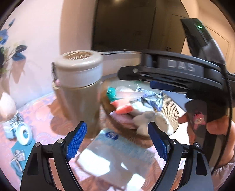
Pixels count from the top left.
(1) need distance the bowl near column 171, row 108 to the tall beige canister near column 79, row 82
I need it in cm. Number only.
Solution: 32
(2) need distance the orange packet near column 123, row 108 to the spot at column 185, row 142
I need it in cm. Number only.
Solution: 28
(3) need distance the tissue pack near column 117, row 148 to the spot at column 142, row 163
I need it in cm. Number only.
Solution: 6
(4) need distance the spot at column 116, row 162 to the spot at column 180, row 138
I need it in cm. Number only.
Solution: 27
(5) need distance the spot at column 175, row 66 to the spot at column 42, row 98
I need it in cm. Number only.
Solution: 41
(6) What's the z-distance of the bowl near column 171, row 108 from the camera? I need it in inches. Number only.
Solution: 11
